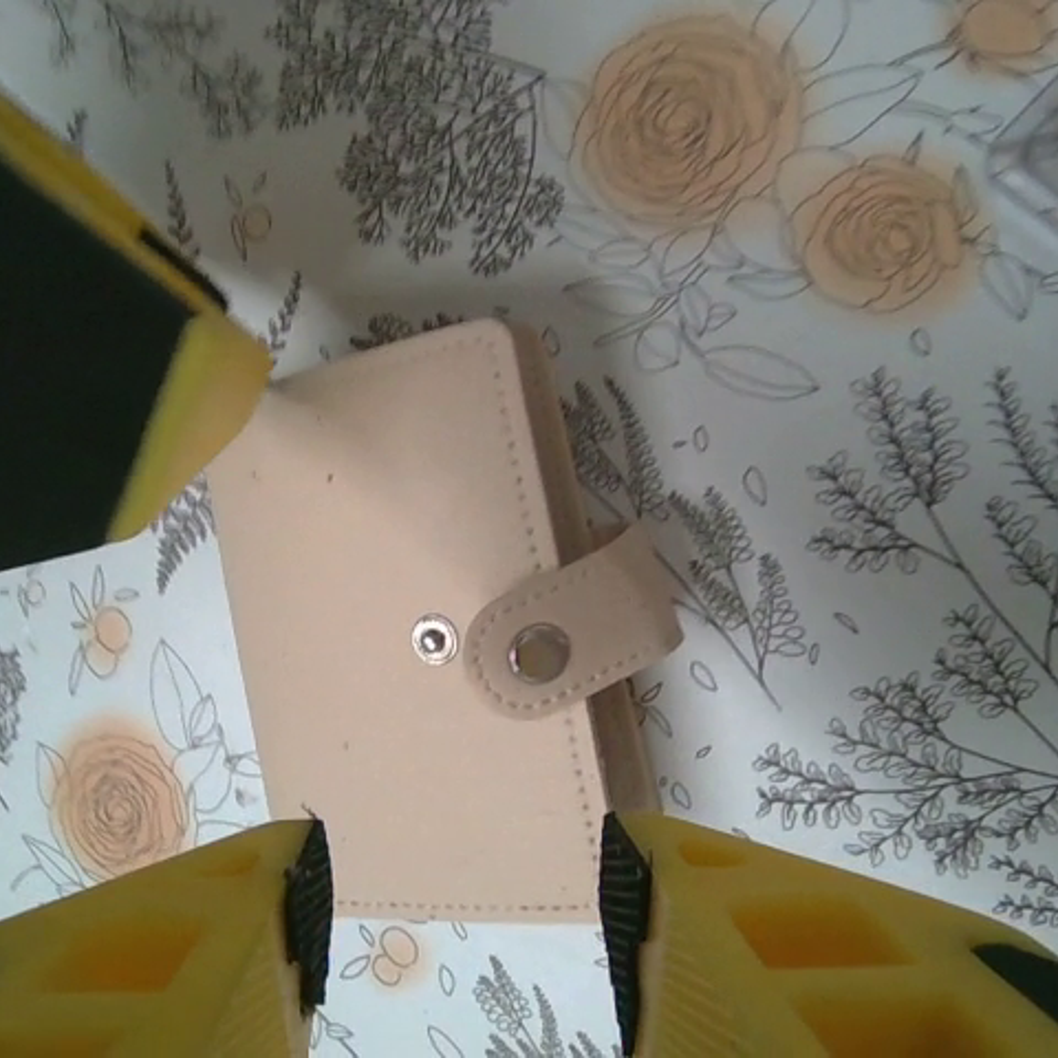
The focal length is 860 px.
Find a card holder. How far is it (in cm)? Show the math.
Pixel: (441, 633)
Opposite edges: (401, 343), (513, 921)
Span in pixels = √((513 - 401)² + (921 - 343)²) = 589 px
Real span ≈ 10.4 cm
Distance from the camera = focal length × real span / span in pixels = 860 × 10.4 / 589 = 15.2 cm
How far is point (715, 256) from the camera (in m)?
0.159
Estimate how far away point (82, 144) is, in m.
0.202
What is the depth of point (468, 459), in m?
0.147
